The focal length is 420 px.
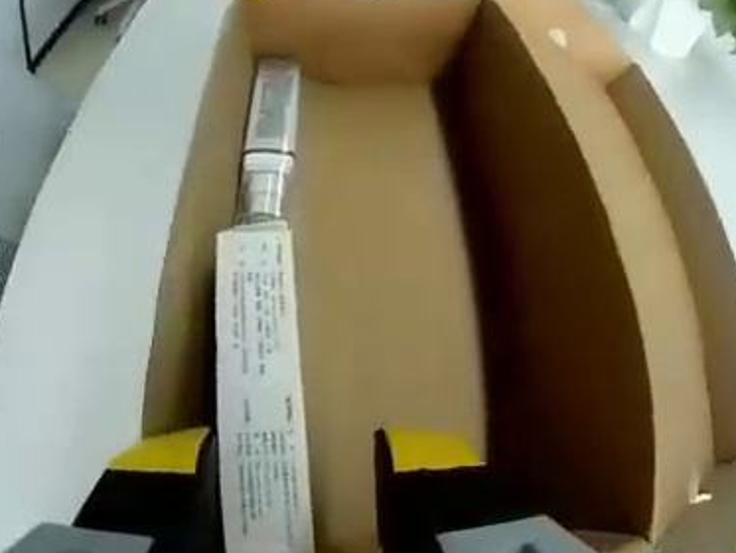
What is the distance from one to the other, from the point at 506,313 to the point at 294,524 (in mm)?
145

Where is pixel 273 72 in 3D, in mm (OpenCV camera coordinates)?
(-56, -129, 234)

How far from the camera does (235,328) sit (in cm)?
13.1

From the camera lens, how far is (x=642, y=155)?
26.1 centimetres

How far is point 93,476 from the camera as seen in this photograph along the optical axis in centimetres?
15.2

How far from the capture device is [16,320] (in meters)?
0.176

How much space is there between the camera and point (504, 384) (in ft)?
0.644

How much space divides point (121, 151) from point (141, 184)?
0.125 feet

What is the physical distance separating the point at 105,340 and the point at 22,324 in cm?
6.1

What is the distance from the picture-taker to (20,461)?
0.145 m

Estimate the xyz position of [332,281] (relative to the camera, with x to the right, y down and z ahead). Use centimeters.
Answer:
(-1.8, 0.2, 21.0)

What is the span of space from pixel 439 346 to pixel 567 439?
0.260ft

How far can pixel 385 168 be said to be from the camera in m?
0.244

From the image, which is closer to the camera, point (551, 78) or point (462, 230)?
point (551, 78)

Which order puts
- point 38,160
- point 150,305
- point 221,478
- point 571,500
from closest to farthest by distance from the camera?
point 221,478
point 571,500
point 150,305
point 38,160

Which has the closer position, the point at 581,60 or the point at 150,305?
the point at 150,305

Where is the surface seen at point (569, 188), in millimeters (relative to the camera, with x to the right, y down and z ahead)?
(88, -36, 162)

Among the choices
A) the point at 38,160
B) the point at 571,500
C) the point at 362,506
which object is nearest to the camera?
the point at 571,500

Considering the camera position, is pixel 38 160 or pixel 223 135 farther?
pixel 38 160

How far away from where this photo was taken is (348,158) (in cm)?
24.4

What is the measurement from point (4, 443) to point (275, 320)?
0.586ft

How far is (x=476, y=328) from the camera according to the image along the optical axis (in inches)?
8.20

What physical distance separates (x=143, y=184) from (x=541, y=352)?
240 millimetres
